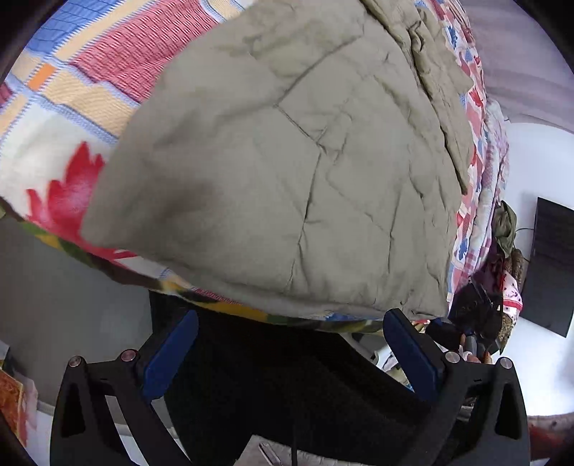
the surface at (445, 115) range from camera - 25.9 centimeters
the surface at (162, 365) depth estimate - 6.6 centimeters
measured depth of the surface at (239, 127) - 9.6 centimeters
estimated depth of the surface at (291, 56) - 10.3 centimeters
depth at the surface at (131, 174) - 6.9 centimeters
